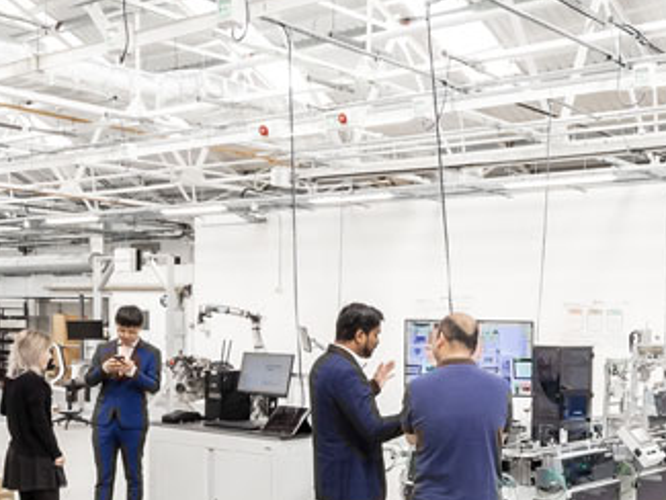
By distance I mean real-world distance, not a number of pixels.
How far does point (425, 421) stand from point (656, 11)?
512cm

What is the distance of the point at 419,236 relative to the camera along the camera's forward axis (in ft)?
38.2

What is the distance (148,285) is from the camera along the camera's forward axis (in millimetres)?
14154

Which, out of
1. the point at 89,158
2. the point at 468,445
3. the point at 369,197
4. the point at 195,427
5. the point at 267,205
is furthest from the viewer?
the point at 267,205

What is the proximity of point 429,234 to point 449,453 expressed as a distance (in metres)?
8.65

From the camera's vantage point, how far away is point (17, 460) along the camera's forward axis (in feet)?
14.7

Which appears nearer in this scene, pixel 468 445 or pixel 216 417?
pixel 468 445

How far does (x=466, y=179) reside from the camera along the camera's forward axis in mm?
9995

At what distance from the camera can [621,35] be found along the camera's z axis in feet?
19.6

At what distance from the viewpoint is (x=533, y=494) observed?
390 cm

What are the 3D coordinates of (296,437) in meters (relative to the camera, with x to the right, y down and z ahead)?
(-0.18, 0.94, 4.47)

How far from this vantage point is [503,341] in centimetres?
530

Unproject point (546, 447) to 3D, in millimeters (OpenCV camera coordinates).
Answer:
(966, 895, 3971)

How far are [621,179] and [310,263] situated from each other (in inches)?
200

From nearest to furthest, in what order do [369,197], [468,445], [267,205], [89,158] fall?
[468,445]
[89,158]
[369,197]
[267,205]

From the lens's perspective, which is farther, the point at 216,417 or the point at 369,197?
the point at 369,197

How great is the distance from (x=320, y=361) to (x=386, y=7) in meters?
4.31

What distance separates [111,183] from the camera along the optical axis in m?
13.6

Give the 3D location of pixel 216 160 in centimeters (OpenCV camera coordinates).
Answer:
(-137, -105, 1116)

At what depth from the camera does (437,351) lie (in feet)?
10.4

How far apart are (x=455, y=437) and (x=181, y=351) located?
11.0 m

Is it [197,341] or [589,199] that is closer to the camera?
[589,199]

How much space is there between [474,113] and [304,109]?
1.63m
